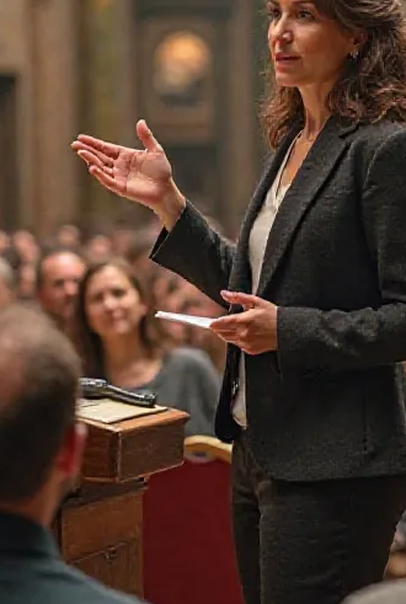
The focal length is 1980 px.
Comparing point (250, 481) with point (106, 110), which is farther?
point (106, 110)

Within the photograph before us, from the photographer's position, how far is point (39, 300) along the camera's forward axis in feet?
31.9

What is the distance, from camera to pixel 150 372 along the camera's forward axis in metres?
7.07

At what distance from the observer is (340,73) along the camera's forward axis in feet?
12.8

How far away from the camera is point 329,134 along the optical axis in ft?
12.7

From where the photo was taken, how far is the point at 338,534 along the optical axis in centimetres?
368

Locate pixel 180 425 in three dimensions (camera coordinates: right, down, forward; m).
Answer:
(-0.05, 0.26, 4.26)

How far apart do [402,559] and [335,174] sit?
2.56 metres

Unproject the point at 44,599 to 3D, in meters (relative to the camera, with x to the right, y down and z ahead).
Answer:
(-0.19, 0.36, 2.43)

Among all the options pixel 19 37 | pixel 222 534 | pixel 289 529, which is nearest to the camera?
pixel 289 529

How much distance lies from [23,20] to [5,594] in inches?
782

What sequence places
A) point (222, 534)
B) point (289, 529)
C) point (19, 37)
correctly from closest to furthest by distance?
point (289, 529)
point (222, 534)
point (19, 37)

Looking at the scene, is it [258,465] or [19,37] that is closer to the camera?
[258,465]

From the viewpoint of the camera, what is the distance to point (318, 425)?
3728mm

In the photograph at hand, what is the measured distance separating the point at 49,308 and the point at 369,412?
18.6 ft

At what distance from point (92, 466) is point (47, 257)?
231 inches

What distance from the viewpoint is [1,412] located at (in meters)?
2.44

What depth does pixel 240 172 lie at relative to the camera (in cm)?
2489

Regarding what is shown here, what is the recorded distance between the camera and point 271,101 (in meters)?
4.24

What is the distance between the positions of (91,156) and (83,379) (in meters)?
0.61

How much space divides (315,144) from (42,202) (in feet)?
61.0

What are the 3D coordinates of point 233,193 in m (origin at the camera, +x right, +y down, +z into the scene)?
(0.38, -1.36, 24.79)

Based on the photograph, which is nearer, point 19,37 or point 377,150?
point 377,150
